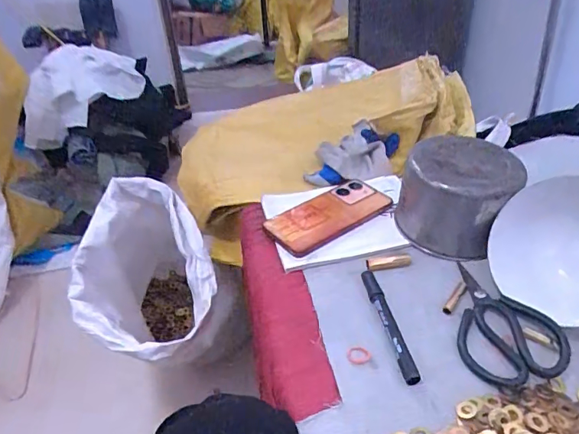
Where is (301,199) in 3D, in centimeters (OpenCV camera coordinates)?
(1.7, -2.4, 60.0)

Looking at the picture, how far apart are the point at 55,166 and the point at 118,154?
0.617 ft

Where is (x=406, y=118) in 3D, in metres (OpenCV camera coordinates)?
(0.194, -0.163, 0.747)

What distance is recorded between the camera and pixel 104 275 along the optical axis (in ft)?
2.353

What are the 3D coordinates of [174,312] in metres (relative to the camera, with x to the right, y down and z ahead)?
(-0.245, 0.204, 1.006)

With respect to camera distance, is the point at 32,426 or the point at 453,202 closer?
the point at 453,202

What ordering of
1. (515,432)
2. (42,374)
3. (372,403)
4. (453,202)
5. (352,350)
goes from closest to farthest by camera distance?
(515,432)
(372,403)
(352,350)
(453,202)
(42,374)

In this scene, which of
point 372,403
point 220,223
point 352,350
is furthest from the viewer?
point 220,223

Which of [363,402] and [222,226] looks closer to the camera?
[363,402]

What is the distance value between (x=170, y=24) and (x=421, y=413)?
119.6 centimetres

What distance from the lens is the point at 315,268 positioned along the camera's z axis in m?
0.509

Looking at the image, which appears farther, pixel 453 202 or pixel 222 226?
pixel 222 226

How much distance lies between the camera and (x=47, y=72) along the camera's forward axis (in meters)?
1.009

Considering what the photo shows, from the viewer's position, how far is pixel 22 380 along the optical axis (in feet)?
2.987

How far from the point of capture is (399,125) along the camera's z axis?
2.450 ft

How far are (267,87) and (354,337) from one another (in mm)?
1324

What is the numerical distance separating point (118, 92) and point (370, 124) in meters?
0.600

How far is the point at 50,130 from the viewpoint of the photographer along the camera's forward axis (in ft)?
3.481

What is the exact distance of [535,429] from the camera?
0.334 meters

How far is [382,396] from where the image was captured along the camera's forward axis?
1.268ft

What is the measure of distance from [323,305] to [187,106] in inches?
40.95

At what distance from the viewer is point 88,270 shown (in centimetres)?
69.3

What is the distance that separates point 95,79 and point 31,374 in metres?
0.609
